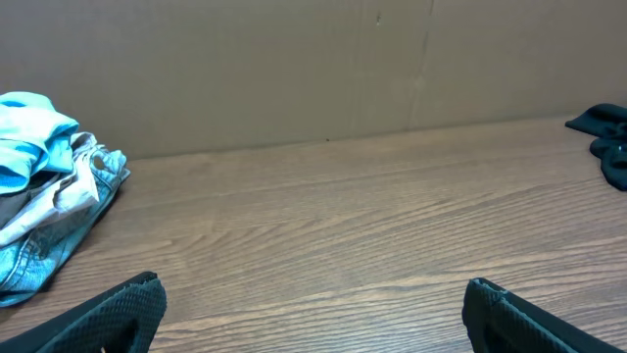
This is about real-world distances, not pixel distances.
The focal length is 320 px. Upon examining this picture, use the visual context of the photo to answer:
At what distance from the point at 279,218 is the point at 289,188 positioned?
0.246 ft

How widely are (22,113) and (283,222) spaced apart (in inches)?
12.71

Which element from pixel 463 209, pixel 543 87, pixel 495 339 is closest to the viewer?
pixel 495 339

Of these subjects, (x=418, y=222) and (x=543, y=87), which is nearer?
(x=418, y=222)

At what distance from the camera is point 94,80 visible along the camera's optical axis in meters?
0.49

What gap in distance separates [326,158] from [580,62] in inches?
23.98

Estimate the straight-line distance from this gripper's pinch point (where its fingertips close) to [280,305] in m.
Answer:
0.22

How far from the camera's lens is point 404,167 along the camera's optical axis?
1.766ft

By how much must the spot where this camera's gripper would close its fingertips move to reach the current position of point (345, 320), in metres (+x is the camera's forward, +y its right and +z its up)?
(0.189, 0.028, -0.094)

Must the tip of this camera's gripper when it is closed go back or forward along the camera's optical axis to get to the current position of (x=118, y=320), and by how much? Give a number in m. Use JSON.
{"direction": "back", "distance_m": 0.021}

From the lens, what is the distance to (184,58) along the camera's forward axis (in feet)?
1.65

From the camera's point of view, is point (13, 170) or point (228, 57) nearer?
point (13, 170)

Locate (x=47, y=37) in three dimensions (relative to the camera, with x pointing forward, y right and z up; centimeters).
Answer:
(44.8, -38.1, 19.9)

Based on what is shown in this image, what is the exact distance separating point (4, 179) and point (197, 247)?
18.6cm

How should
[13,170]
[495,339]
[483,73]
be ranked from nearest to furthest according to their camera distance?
[495,339] → [13,170] → [483,73]

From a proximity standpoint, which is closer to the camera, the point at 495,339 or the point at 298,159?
the point at 495,339

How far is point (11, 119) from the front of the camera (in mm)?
337

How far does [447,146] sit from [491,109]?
0.19 metres

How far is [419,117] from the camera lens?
26.25 inches

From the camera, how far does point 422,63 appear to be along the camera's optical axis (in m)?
0.60

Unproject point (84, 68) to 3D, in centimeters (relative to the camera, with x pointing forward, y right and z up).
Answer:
(48.0, -35.1, 16.7)

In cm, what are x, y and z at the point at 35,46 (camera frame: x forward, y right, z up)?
(45.1, -40.0, 18.7)

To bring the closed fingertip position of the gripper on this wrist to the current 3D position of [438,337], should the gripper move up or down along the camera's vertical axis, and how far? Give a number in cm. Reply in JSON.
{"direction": "down", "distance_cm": 10.1}

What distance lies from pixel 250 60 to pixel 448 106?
416 millimetres

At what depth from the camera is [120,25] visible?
0.46m

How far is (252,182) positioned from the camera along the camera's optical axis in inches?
19.74

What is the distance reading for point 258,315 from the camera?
0.29 metres
